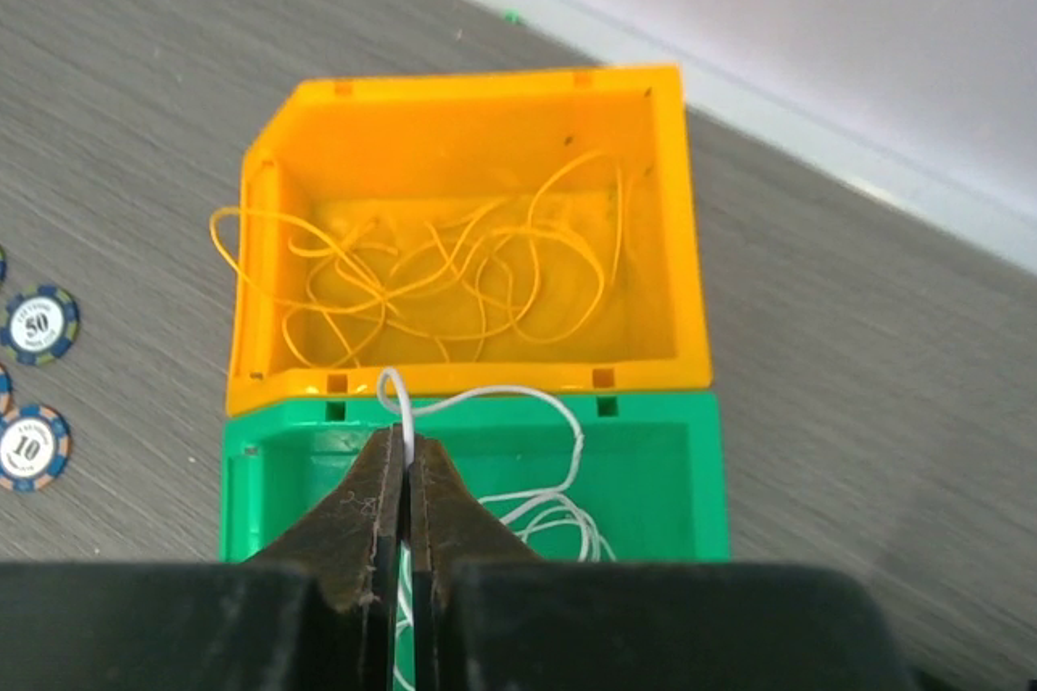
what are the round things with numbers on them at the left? poker chips
How long is it, the orange bin seen at x=661, y=192 in millimeters? Format: JSON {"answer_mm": 179}
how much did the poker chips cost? i can't tell what they cost from a photo.
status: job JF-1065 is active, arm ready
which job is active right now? the active job is JF-1065.
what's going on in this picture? a dark gripper is holding a white cord over a green bin, next to an orange bin with yellow-orange strings in it and some poker chips on a grey wood-look surface.
